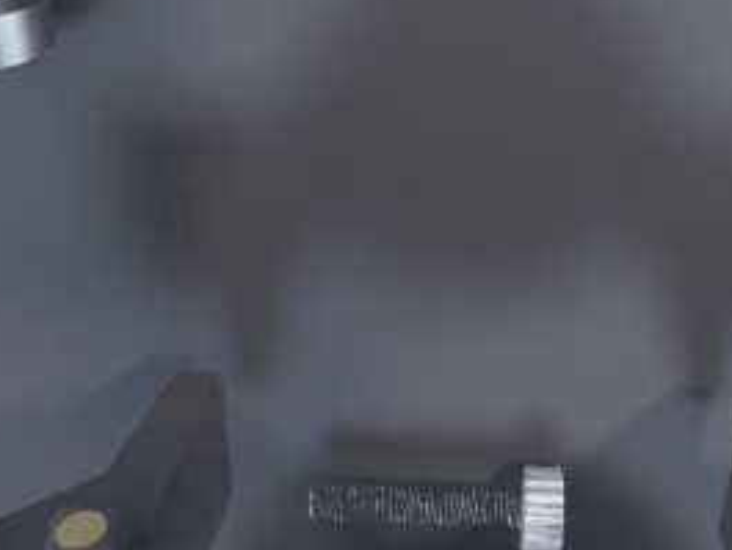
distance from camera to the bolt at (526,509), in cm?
13
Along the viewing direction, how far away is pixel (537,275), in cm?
12
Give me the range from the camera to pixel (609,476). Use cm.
14
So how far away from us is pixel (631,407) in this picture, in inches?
5
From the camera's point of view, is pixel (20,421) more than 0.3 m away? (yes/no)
No
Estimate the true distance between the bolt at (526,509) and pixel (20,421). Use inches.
3
